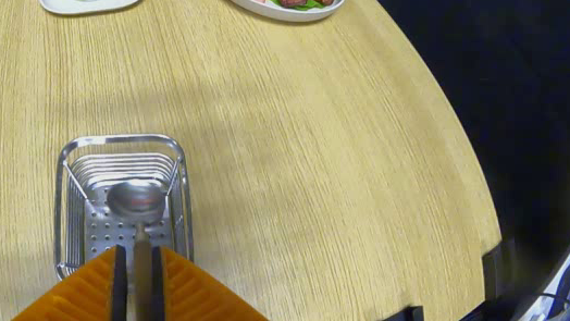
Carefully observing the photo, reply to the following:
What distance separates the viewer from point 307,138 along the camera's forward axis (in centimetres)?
33.7

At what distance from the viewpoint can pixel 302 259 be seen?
285mm

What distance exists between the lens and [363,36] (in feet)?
1.410

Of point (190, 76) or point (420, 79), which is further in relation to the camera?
point (420, 79)

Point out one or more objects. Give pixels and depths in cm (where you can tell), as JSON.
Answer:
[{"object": "wire cutlery holder", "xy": [73, 214]}, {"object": "spoon", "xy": [137, 205], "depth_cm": 25.3}]

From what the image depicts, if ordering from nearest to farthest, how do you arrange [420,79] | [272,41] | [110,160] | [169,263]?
[169,263]
[110,160]
[272,41]
[420,79]

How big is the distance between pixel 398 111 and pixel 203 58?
226 mm

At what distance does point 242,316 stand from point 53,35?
0.376m

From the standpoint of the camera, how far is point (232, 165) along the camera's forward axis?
302 mm

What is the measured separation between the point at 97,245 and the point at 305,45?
319mm

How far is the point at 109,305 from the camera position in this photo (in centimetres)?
9.7

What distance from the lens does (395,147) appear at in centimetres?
36.5

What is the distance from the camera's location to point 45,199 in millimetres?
240

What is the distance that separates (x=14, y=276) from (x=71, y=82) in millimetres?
219

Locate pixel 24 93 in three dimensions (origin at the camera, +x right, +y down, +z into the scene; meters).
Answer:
(-0.245, -0.071, 0.267)

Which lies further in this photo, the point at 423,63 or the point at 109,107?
the point at 423,63

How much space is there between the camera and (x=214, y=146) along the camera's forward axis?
306mm

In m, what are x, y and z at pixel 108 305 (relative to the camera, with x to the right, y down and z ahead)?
(-0.050, 0.056, 0.096)
